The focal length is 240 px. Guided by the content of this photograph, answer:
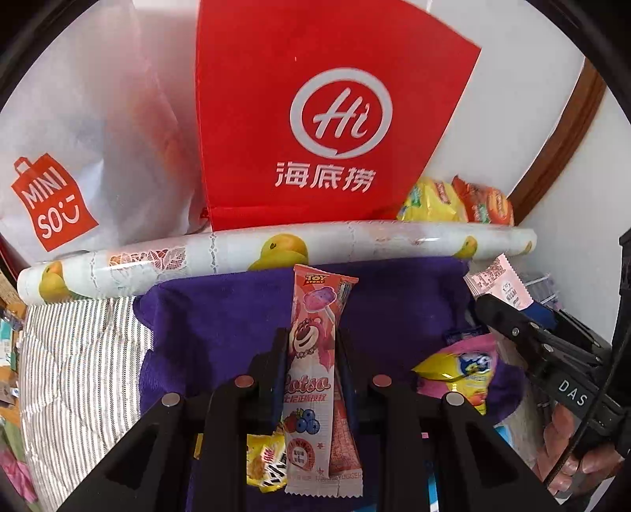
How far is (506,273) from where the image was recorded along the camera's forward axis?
148mm

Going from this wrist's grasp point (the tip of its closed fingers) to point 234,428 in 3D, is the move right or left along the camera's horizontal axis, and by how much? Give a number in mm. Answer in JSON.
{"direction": "left", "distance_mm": 21}

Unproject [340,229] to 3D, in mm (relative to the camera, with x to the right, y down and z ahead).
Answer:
(27, -41, 218)

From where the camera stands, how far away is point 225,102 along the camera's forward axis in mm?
134

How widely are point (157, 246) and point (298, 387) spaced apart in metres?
0.165

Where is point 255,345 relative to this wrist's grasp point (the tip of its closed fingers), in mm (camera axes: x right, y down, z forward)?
(-48, 28, 70)

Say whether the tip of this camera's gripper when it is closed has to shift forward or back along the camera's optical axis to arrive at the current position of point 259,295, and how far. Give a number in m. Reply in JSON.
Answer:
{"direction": "forward", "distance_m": 0.081}

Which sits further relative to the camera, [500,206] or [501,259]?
[500,206]

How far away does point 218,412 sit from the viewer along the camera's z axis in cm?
5.9

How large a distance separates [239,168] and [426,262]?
221 millimetres

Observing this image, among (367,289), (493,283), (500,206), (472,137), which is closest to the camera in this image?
(493,283)

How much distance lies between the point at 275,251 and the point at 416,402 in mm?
161

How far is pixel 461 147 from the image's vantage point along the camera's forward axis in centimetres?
32.8

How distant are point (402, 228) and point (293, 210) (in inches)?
4.55

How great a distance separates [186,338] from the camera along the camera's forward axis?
17.9 centimetres

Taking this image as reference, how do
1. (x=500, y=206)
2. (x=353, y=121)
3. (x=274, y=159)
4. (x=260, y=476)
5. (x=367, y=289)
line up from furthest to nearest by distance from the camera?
(x=500, y=206) > (x=367, y=289) > (x=274, y=159) > (x=353, y=121) > (x=260, y=476)

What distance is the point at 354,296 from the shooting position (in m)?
0.243

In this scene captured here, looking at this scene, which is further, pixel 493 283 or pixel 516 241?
pixel 516 241

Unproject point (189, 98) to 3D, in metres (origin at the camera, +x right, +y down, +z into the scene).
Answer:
(-0.133, -0.192, 0.188)

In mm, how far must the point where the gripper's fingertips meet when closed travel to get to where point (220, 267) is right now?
104

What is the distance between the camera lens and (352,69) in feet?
0.414

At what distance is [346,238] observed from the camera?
0.218 meters

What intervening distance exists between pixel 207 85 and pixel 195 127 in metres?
0.116

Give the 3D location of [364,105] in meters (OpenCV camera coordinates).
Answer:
(0.042, -0.132, 0.154)

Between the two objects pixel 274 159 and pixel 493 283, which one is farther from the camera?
pixel 274 159

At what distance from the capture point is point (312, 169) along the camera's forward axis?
0.205 metres

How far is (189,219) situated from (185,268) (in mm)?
84
